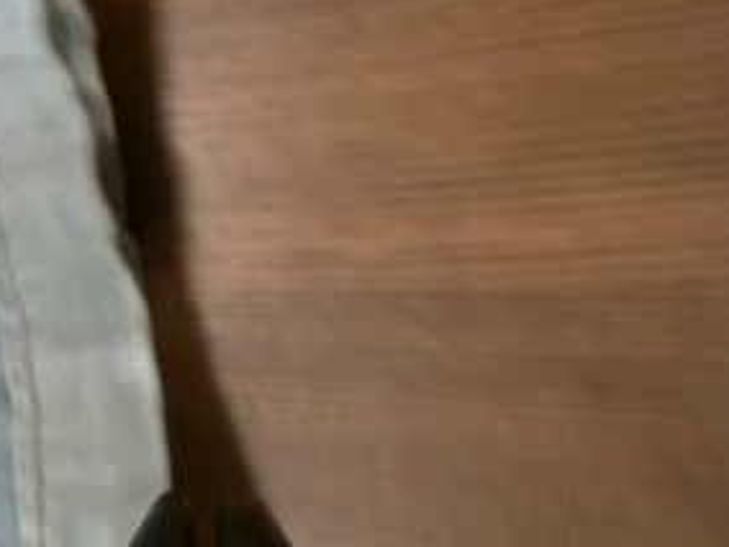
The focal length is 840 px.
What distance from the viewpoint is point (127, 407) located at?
0.17 metres

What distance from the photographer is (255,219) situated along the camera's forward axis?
0.16 metres

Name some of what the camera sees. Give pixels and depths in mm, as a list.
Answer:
- seamed hem (39, 412): 176 mm

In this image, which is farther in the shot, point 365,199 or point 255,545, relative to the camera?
point 365,199

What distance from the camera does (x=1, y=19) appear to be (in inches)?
6.50

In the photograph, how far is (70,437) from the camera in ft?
0.57

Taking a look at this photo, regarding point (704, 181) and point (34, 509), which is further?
point (34, 509)

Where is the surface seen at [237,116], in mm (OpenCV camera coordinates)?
(-25, -30, 159)

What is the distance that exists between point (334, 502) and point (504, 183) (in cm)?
6.9

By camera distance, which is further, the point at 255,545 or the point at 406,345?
the point at 406,345

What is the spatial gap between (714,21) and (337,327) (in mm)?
80

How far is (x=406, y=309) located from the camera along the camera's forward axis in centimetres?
15.6

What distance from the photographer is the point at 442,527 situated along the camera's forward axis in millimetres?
161

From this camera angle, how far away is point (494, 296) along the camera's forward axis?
0.15 m

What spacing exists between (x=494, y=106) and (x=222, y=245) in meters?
0.06

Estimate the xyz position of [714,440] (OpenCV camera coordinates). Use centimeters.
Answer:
(5.5, 2.7, 14.6)

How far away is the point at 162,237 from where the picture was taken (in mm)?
168

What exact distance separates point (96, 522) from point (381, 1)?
4.79 inches
